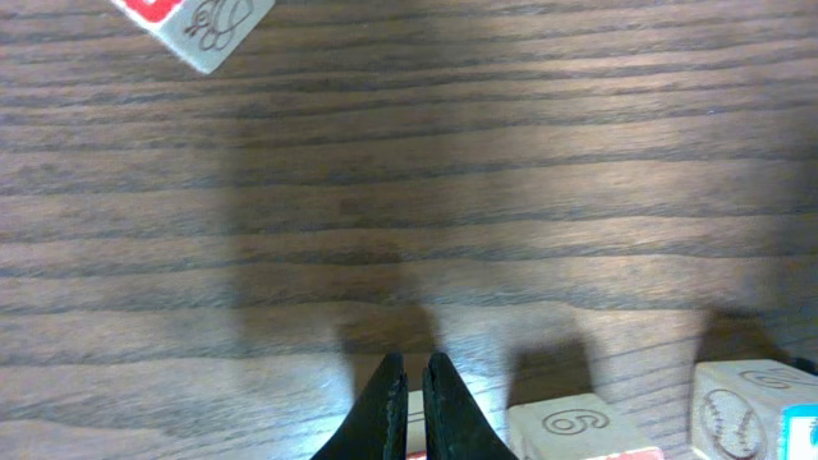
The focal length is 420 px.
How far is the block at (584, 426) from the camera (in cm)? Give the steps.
True size ≈ 3.3 cm
Edge pixels: (509, 426), (634, 426)
Size in the image = 634 − 509 = 125 px
Distance = focal length × true size / size in the image = 420 × 3.3 / 125 = 11.1 cm
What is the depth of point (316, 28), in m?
0.113
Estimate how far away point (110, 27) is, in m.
0.107
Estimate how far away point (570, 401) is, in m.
0.125
